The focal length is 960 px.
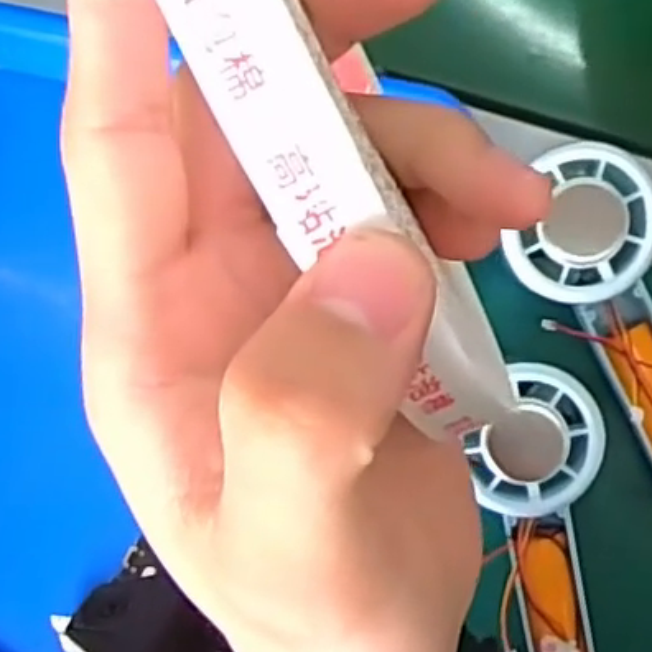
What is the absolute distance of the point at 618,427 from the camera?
39.0 centimetres

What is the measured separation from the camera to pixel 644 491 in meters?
0.39

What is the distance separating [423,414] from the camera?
167 millimetres

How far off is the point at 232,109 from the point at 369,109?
0.151ft

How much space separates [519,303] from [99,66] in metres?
0.27

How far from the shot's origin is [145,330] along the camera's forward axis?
157 millimetres

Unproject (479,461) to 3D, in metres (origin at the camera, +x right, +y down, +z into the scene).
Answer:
(0.059, 0.052, 0.362)

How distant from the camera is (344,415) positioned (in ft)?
0.41

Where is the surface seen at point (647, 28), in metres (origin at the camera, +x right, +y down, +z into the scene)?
(0.150, -0.137, 0.461)

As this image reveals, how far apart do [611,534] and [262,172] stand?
0.30 metres

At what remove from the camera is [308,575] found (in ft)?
0.45

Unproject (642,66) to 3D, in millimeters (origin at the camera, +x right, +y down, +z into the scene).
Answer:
(151, -123, 471)

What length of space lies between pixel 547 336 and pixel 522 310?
0.01 m

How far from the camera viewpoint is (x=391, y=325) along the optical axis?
0.13m

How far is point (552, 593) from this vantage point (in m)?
0.38

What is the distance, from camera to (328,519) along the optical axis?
132 mm

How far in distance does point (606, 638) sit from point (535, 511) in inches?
3.02
